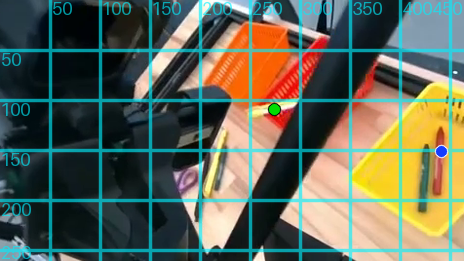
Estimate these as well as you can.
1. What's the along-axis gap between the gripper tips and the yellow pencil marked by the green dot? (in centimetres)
40.4 centimeters
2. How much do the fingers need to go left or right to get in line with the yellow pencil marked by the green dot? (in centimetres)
right 10.8 centimeters
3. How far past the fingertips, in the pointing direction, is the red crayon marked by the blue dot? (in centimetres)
27.1 centimeters
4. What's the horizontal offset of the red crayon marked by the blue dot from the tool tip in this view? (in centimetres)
right 28.4 centimeters
